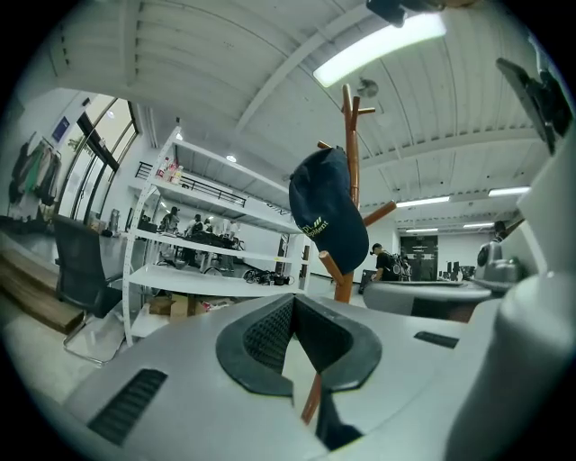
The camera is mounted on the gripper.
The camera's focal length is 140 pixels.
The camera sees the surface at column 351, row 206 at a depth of 0.22 m.
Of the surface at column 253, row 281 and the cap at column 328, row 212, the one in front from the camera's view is the cap at column 328, row 212.
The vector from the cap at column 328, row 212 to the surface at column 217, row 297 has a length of 1.49 m.
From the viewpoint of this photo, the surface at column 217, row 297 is 1.21 m away.
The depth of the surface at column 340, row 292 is 0.23 m.
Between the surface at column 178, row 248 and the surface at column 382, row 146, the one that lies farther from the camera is the surface at column 178, row 248.
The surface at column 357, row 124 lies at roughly 1.43 m from the camera.
